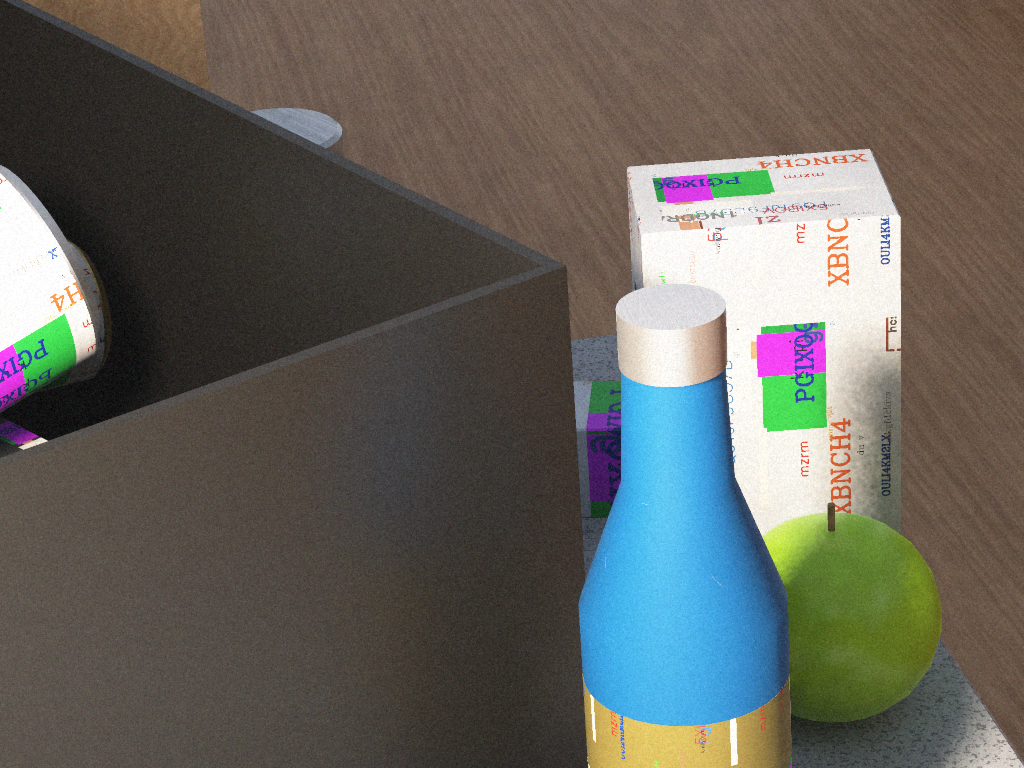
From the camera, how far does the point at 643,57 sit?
137.54 inches

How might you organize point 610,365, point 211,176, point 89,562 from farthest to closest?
point 610,365, point 211,176, point 89,562

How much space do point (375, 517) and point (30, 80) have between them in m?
0.350

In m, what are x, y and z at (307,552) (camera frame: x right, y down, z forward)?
(-0.058, 0.048, 0.781)

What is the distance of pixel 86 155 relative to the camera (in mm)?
1047

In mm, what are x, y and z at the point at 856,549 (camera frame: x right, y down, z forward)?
(119, 57, 947)

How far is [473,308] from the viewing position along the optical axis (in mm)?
788

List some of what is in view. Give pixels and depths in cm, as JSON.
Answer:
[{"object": "bottle", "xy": [681, 564], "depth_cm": 76.0}]

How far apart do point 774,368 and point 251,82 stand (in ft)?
8.488

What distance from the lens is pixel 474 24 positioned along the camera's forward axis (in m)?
3.651

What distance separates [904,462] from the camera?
2484 millimetres

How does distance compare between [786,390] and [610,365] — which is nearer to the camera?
[786,390]

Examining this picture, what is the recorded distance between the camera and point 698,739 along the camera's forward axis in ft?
2.542

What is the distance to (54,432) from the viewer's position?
1162 millimetres

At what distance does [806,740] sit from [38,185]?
14.88 inches

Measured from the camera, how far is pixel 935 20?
3549mm

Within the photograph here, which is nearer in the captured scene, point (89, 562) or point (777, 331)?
point (89, 562)

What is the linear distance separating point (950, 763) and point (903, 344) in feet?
5.828
